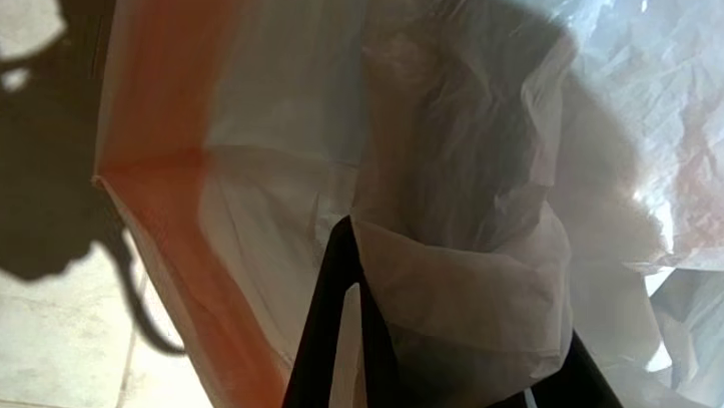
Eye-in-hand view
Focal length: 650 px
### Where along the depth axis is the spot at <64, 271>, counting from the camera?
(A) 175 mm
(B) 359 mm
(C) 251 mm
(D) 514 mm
(B)

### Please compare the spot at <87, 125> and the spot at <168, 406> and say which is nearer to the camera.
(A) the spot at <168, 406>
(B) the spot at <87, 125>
(B)

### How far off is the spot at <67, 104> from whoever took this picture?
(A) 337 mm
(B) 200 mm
(A)

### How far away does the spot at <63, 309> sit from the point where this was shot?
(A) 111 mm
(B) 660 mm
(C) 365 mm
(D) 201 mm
(C)

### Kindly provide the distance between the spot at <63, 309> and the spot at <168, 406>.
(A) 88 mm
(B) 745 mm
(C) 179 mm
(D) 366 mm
(A)

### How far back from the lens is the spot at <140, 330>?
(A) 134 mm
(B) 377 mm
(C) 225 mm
(B)

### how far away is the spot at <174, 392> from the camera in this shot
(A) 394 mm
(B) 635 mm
(A)

